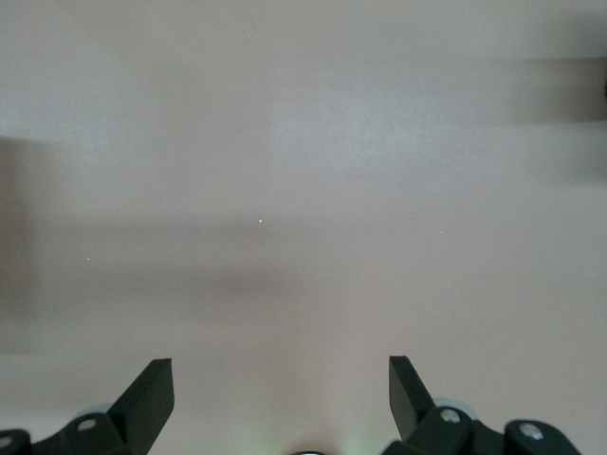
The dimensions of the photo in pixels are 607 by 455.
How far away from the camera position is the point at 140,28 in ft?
1.919

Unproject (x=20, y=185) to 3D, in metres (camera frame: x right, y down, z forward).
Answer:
(-0.494, -0.076, 0.629)

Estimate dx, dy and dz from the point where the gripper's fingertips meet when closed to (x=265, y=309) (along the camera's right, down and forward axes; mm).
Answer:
(-62, 85, 495)

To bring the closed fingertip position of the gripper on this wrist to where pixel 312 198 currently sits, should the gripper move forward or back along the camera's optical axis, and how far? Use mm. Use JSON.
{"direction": "forward", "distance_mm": 461}

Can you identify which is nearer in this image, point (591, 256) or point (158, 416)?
point (158, 416)

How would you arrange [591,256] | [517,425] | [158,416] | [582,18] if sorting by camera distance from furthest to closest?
1. [591,256]
2. [582,18]
3. [158,416]
4. [517,425]

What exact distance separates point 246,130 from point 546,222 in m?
0.534

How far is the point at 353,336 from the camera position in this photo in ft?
2.177

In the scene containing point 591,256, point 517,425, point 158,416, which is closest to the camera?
point 517,425

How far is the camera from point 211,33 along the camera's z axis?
1.918 ft

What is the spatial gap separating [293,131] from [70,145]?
0.379 meters

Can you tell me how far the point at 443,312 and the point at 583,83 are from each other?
0.438 metres

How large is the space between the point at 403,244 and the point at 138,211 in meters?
0.461

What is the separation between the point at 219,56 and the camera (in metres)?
0.590

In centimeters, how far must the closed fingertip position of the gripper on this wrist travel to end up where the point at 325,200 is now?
47.6

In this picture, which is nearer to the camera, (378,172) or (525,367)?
(378,172)

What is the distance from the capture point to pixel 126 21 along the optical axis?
1.913ft

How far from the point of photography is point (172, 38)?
0.587m

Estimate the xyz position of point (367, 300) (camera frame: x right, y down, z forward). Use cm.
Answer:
(10.9, 12.8, 65.3)

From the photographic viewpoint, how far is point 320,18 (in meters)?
0.578

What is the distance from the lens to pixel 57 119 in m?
0.610

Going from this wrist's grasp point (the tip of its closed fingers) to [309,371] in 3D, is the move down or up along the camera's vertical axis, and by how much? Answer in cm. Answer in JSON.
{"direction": "down", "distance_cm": 20.3}

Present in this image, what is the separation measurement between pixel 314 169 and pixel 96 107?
378 millimetres

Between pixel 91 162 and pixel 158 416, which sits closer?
pixel 158 416

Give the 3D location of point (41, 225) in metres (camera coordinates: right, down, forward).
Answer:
(-0.466, -0.007, 0.640)

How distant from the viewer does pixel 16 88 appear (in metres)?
0.602

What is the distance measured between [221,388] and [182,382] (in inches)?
2.91
